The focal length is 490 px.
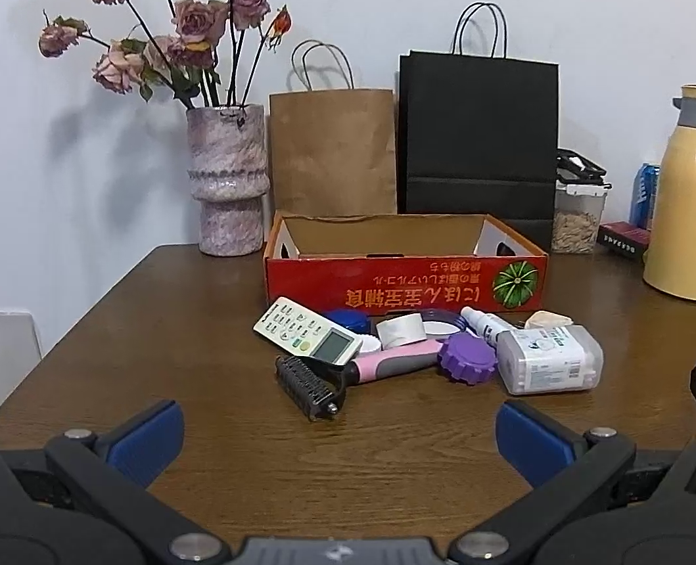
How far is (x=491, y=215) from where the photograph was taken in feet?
2.45

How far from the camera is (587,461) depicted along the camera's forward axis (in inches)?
3.23

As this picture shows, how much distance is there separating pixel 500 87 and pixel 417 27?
192 millimetres

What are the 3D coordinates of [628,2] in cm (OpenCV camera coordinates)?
(56.6, -56.1, 74.8)

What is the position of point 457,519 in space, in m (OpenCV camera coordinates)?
(0.068, 0.147, 0.274)

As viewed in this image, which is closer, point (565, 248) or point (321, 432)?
point (321, 432)

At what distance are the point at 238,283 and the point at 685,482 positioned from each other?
63.1 cm

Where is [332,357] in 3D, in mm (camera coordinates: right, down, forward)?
(-14, 68, 443)

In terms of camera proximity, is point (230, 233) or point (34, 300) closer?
point (230, 233)

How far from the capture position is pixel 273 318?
506 millimetres

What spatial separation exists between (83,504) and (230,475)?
0.854ft

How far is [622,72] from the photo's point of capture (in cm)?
79.9

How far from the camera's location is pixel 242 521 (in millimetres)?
273

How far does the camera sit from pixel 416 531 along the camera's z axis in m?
0.27

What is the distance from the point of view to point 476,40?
2.567 feet

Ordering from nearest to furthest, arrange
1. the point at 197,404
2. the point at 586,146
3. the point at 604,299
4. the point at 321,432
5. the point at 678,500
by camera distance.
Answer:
the point at 678,500
the point at 321,432
the point at 197,404
the point at 604,299
the point at 586,146

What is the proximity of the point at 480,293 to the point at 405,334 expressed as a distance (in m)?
0.15

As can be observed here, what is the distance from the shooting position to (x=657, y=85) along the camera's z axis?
0.81 m

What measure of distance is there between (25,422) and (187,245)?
0.53 metres

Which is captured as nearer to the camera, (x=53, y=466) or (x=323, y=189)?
(x=53, y=466)

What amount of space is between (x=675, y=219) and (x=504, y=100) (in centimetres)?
32.7

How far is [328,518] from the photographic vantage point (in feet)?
0.91

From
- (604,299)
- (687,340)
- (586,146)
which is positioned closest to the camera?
(687,340)
